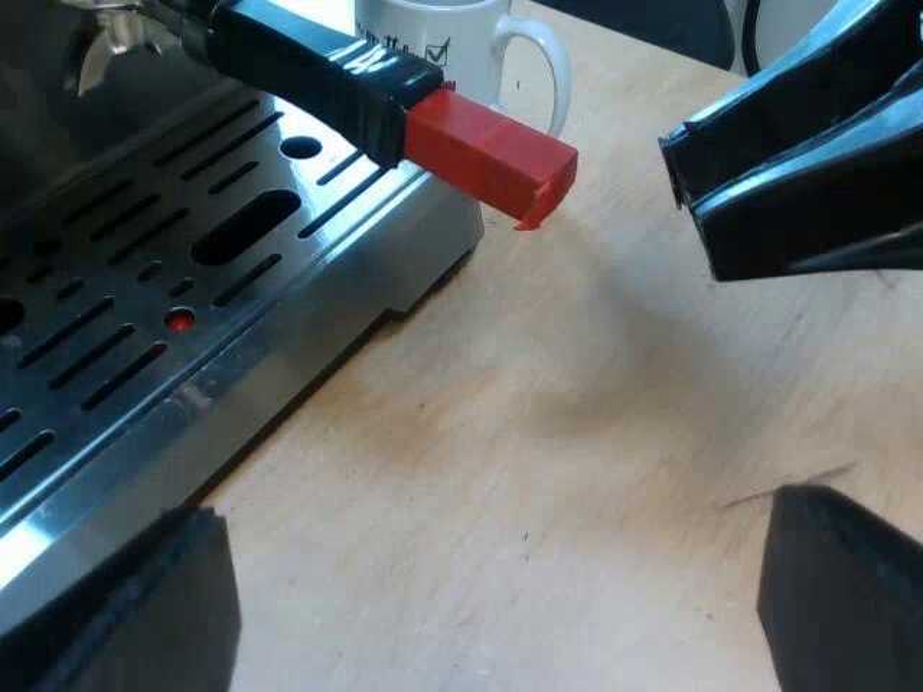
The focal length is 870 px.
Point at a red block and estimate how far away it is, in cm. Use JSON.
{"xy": [489, 150], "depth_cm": 23.3}
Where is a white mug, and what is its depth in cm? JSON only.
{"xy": [469, 49], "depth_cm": 44.0}
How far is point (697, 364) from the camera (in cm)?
40.9
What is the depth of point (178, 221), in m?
0.36
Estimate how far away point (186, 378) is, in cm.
30.5
